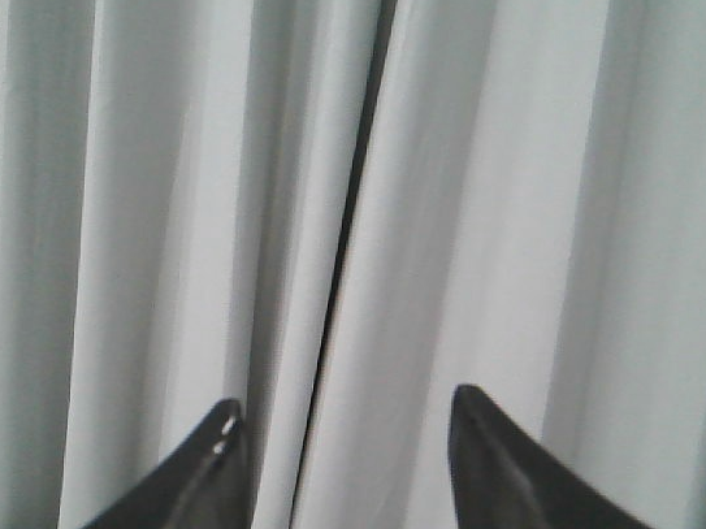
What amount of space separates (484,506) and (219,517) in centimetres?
3.7

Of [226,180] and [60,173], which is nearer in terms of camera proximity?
[226,180]

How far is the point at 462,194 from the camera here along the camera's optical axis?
659mm

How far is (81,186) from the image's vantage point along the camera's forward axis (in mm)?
645

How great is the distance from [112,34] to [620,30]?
0.469 m

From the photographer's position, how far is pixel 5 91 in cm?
60.3

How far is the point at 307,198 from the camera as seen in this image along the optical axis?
0.621 meters

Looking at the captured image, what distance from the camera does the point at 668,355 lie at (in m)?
0.666

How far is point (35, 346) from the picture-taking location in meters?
0.666

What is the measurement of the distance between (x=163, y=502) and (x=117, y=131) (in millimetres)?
585

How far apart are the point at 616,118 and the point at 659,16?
10.5cm

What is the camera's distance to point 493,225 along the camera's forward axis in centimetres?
65.4

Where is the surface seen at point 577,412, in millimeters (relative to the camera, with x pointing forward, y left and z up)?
(693, -240, -159)

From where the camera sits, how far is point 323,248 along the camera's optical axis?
2.049ft

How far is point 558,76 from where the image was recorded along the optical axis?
613 millimetres

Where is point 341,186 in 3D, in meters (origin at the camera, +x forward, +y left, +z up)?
(0.621, 0.011, 0.076)

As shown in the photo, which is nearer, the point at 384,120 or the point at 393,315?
the point at 384,120

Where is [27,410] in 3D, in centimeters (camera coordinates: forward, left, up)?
(67.3, 34.2, -15.3)

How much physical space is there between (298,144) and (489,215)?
0.675 ft

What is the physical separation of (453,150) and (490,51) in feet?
0.331

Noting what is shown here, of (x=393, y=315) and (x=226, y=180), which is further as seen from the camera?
(x=393, y=315)
